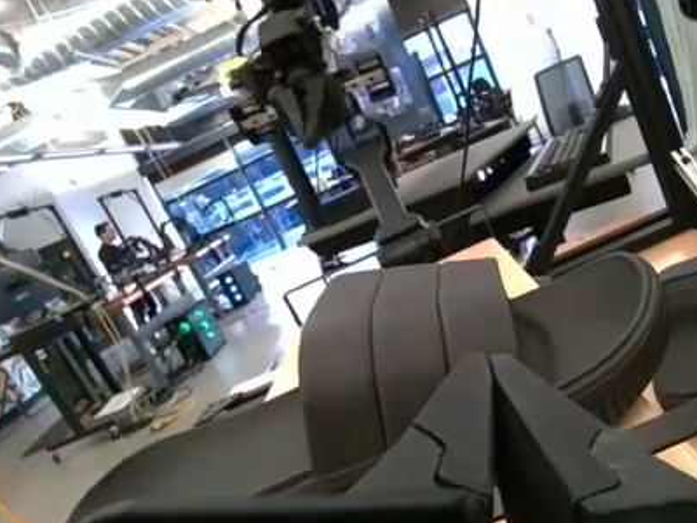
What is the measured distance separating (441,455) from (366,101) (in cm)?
59.6

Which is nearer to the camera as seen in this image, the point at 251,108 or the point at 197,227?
the point at 251,108

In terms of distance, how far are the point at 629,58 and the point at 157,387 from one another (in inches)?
186.95

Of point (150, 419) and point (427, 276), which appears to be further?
point (150, 419)

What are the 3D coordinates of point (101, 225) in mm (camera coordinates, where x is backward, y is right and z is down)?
(-5477, -2192, -319)

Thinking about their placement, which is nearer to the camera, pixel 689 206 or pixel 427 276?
pixel 427 276

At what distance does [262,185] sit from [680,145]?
16.571ft

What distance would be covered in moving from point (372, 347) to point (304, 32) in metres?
0.49

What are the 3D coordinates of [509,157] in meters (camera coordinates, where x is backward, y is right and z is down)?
(-1.372, 0.403, -0.259)

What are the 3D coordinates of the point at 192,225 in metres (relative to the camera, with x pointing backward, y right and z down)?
(-5.603, -1.439, -0.333)

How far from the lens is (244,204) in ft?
18.30

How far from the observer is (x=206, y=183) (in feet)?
18.29

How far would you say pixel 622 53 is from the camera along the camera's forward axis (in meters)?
0.67

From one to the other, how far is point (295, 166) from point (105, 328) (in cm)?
420.5

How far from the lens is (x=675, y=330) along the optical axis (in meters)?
0.44

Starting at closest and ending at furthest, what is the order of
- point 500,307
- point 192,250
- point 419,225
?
point 500,307, point 419,225, point 192,250

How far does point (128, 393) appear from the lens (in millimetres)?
4794

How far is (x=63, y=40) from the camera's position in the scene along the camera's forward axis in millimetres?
4520

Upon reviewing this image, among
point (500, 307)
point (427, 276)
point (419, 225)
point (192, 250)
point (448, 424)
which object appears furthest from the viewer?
point (192, 250)

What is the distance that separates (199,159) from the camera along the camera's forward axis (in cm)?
566.7

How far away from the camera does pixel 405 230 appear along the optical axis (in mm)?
762

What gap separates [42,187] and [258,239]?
1.94m

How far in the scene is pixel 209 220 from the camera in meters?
5.60
